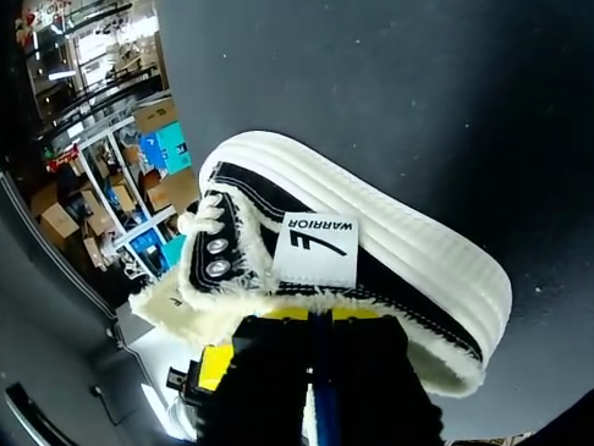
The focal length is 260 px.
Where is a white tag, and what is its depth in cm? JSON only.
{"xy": [312, 248], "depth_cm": 10.8}
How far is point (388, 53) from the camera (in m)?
0.090
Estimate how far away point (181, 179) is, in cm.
155.5
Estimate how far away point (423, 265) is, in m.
0.095
